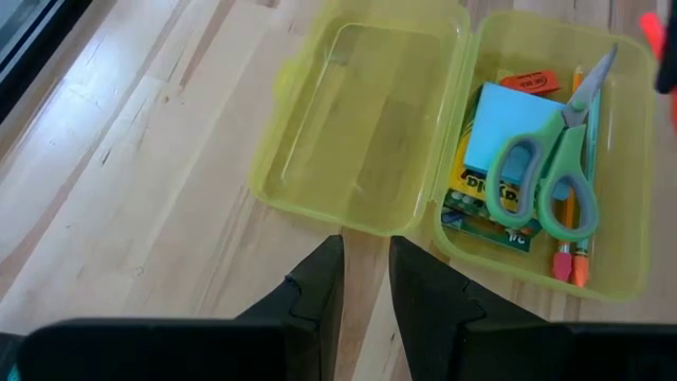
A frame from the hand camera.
Depth comparison of the yellow-green crayon box located at (479, 205) and the small red eraser located at (528, 82): the farther is the small red eraser.
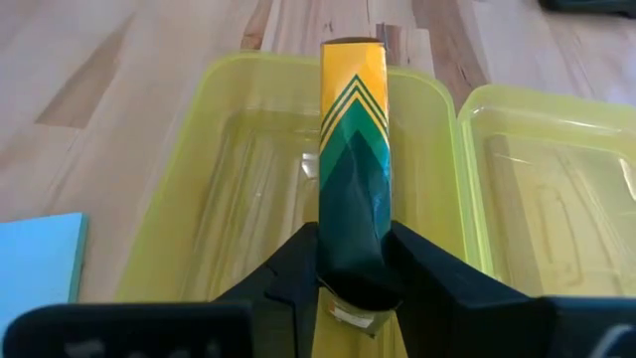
Depth comparison of the crayon box located at (351, 149) and the spot at (317, 46): the farther is the spot at (317, 46).
